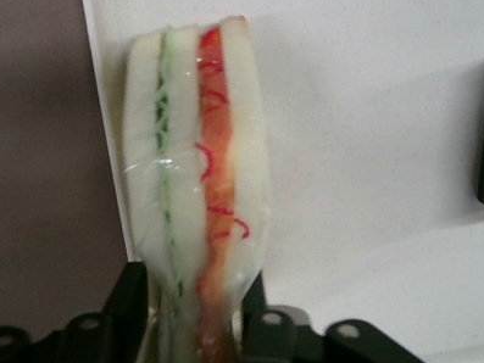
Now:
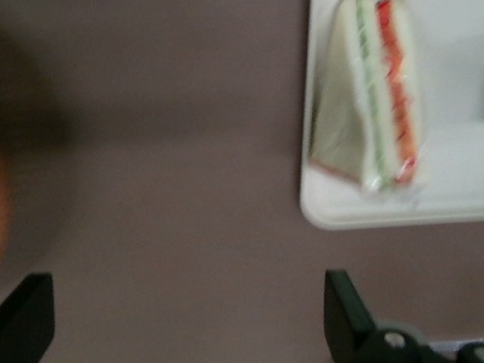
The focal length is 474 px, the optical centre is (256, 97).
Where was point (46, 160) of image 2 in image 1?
out of view
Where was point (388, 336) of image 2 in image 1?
on the gripper
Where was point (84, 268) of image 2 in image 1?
out of view
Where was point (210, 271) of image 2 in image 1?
out of view
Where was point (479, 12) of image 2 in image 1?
[409, 37]
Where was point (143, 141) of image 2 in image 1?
out of view
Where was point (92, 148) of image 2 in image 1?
out of view
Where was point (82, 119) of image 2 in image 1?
out of view
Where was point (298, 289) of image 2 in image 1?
out of view
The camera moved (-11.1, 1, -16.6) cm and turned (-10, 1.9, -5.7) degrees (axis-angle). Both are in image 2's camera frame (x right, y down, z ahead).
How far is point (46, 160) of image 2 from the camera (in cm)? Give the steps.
Match in image 1: out of view, so can't triangulate
Depth ≈ 38.0 cm
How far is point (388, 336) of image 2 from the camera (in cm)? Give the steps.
Match in image 1: it moves with the camera, so can't triangulate
Depth ≈ 10.8 cm
